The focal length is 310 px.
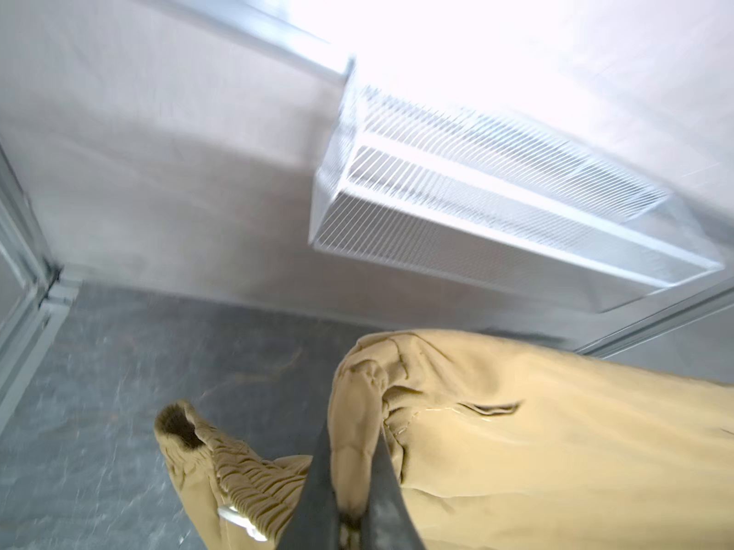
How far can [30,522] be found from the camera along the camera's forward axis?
1.042ft

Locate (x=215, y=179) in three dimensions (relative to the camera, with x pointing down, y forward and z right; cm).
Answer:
(-11.9, 39.6, -20.2)

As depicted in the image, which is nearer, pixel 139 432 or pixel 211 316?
pixel 139 432

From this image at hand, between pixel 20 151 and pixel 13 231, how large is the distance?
0.116 metres

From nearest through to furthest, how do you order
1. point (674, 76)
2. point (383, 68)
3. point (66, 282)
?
point (383, 68) → point (674, 76) → point (66, 282)

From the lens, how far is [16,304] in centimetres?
41.4

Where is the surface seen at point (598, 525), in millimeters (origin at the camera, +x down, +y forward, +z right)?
(174, 246, 171)

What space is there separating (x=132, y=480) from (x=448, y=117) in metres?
0.535

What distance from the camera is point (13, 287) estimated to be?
16.17 inches

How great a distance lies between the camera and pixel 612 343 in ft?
2.680

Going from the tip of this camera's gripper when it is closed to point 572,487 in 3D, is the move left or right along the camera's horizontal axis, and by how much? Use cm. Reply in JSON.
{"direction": "right", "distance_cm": 15.1}

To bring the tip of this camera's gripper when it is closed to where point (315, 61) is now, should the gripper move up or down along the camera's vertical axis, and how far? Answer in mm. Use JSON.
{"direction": "up", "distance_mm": 240}

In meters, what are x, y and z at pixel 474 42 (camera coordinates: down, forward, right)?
(-0.207, 0.290, 0.101)

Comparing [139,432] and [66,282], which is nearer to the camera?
[139,432]

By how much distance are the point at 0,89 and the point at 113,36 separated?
0.149 meters

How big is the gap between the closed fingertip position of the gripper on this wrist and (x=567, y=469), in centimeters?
20.9

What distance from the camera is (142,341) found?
44.6 cm

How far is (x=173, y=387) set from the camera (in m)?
0.433

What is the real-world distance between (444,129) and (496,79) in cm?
6.8

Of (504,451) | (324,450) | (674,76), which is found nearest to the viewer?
(324,450)

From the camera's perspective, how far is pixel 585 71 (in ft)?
1.048

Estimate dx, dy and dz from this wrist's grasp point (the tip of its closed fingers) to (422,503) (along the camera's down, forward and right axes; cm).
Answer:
(9.1, 11.1, 4.1)

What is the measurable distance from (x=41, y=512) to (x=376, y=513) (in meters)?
0.480

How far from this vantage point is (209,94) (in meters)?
0.314

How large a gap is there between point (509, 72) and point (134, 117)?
0.408 metres

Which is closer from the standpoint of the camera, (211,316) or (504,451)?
(504,451)

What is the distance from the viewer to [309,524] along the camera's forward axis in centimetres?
6.0
